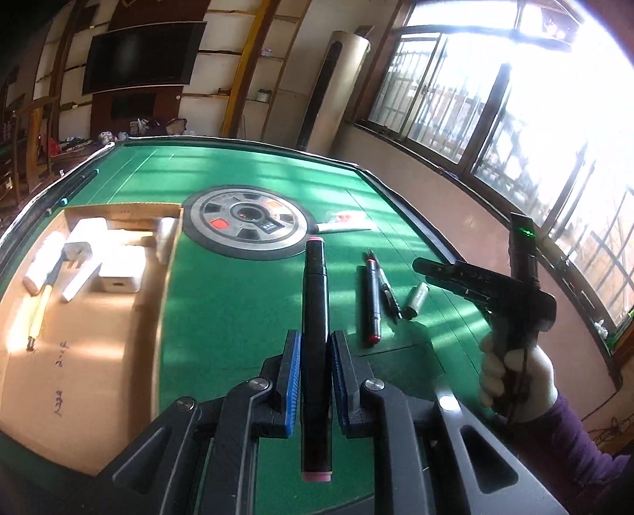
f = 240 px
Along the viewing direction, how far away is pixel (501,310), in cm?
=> approx. 18.8 cm
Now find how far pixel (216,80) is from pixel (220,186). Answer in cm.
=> approx. 219.3 cm
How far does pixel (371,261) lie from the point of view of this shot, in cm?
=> approx. 36.2 cm
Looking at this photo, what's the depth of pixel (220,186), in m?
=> approx. 0.437 m
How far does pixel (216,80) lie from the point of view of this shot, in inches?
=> approx. 64.7 in
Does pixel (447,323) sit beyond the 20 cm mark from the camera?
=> yep
